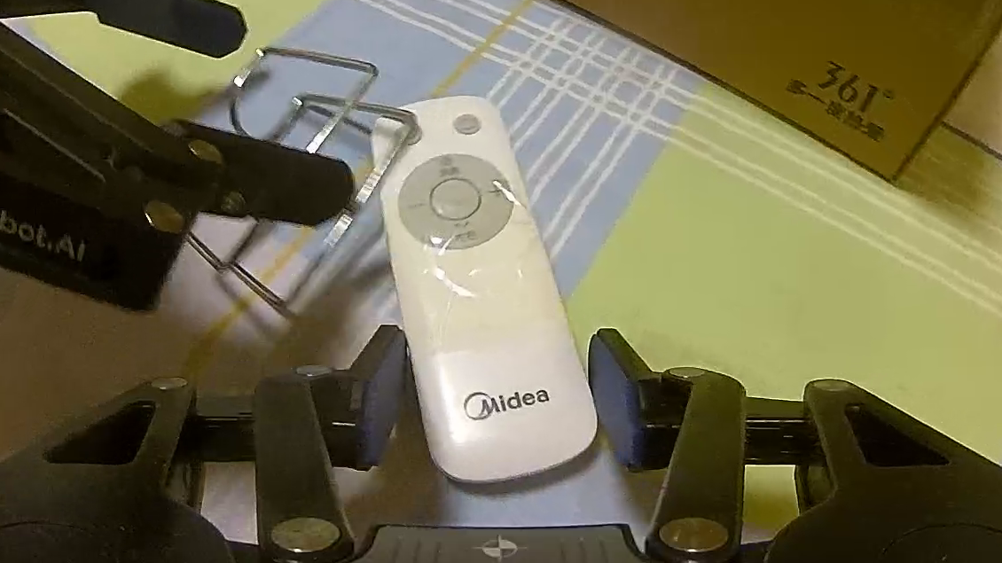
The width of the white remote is 3.5 cm.
